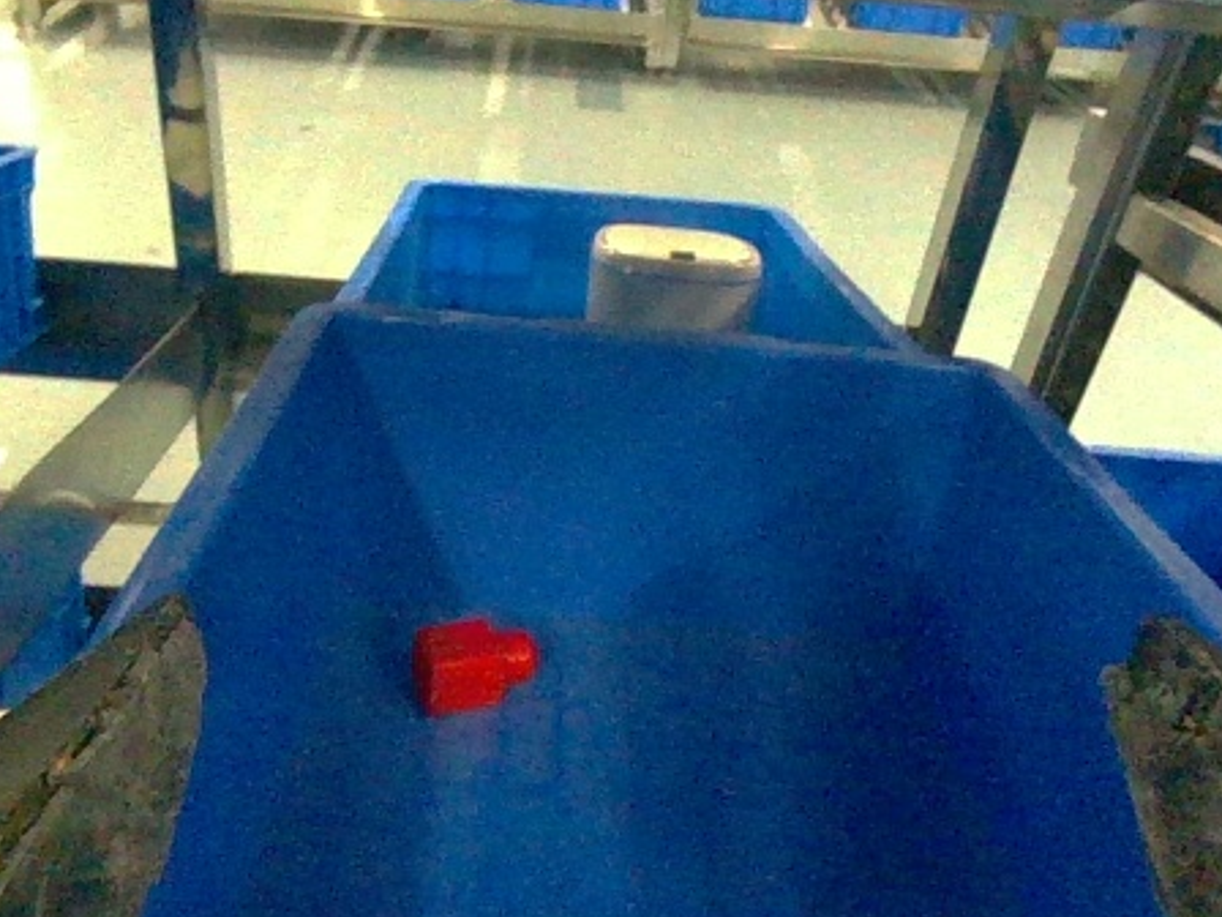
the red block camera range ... 520 mm
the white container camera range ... 830 mm
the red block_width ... 42 mm
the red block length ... 59 mm
